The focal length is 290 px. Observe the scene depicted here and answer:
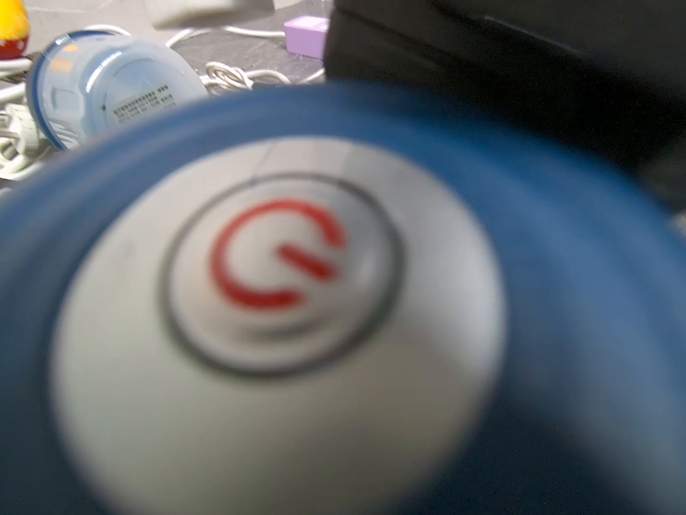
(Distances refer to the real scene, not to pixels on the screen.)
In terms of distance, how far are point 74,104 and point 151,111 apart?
0.037 metres

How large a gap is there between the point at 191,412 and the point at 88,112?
18.8 centimetres

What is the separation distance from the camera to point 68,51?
0.149 metres

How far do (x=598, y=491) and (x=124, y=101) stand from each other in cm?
22.2

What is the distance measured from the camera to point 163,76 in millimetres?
168

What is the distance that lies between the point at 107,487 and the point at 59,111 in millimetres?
190

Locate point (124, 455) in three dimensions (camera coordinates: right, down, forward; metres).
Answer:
(-0.025, 0.021, 0.032)

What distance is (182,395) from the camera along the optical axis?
0.112ft

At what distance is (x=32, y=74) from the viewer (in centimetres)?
15.3

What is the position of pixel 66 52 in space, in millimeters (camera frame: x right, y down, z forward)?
(-155, -107, 149)

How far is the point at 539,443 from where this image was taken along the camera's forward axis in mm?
32

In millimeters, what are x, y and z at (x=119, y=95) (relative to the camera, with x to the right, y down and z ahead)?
(-126, -85, 153)

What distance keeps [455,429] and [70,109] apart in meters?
0.217

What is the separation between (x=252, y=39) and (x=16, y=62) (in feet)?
0.947

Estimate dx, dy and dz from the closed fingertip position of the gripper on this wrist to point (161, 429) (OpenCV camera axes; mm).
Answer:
(-16, -29, -65)

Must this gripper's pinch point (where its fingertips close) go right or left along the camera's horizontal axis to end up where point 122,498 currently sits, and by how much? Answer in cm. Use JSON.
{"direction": "left", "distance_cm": 2.5}

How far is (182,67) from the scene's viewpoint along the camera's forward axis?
179 mm

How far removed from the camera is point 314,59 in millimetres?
368

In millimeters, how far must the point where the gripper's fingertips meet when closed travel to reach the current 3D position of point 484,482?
74

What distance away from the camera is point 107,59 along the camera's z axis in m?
0.146

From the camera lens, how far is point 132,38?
0.155 metres
